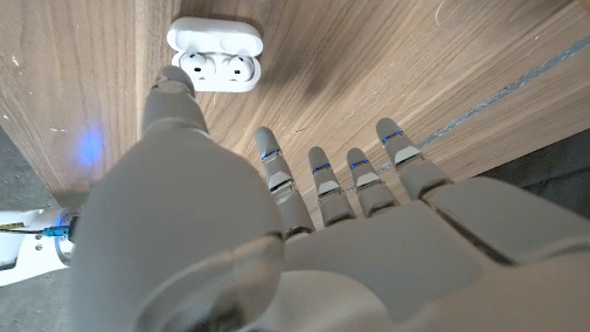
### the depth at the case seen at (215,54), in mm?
173 millimeters.

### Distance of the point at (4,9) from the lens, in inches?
5.7 inches.

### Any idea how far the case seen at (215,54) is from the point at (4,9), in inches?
4.7 inches.

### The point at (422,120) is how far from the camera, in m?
0.327 meters.

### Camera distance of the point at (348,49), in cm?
20.9 centimeters.

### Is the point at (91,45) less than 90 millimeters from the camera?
Nope.

